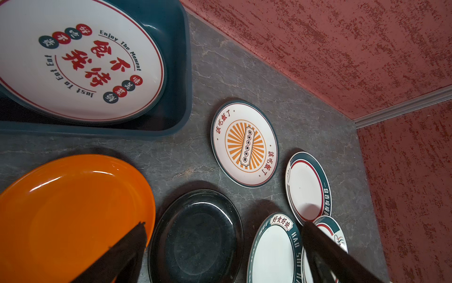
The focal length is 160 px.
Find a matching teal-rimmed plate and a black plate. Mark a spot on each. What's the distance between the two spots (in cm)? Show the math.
Matching teal-rimmed plate: at (244, 139), depth ~ 35.1 cm
Black plate: at (196, 242), depth ~ 24.7 cm
Gap in the image plane ~ 17.2 cm
Depth gap = 35.1 - 24.7 = 10.4 cm
Distance = sqrt(gap in the image plane**2 + depth gap**2) = sqrt(17.2**2 + 10.4**2) = 20.1 cm
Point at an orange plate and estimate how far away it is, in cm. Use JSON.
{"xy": [73, 206], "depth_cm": 18.5}
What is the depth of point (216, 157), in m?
0.29
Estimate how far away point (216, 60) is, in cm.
38.5
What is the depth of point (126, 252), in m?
0.08
